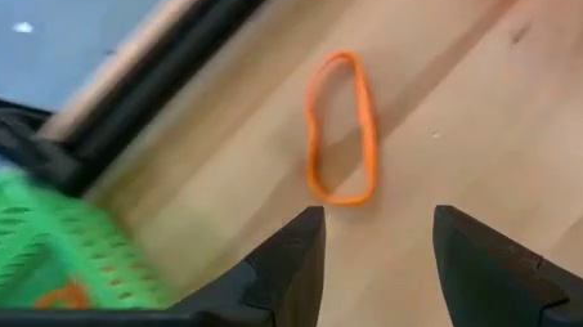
lateral offset of the green basket at x=3, y=256 from the gripper fingers, in inches? Answer in JSON. Use signs: + is right. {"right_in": -6.7}
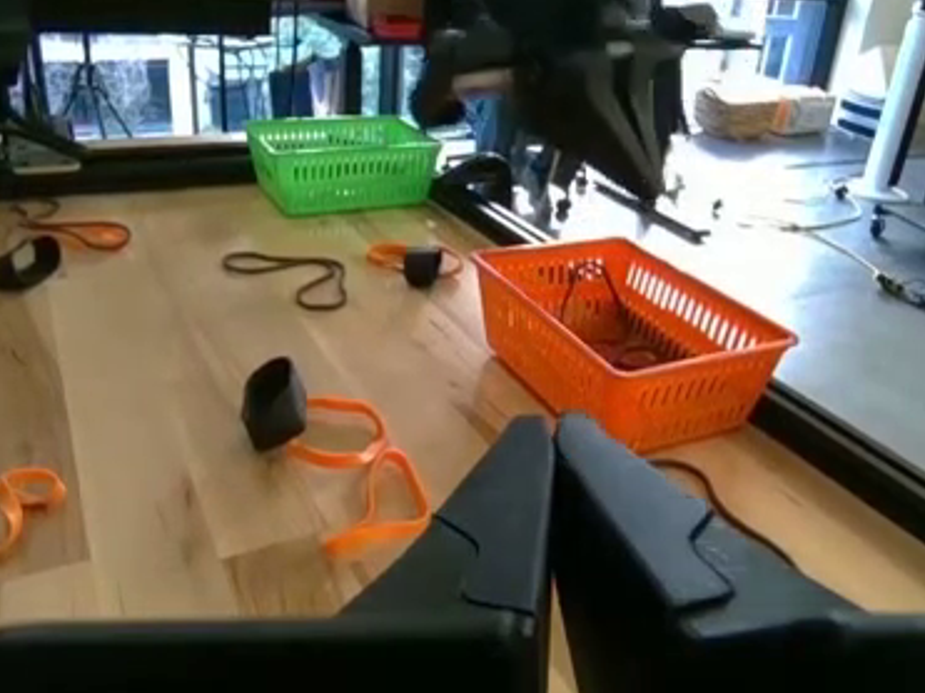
lateral offset of the orange basket at x=629, y=335 from the gripper fingers, in inches? Answer in JSON. Count right as positive. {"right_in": 3.1}
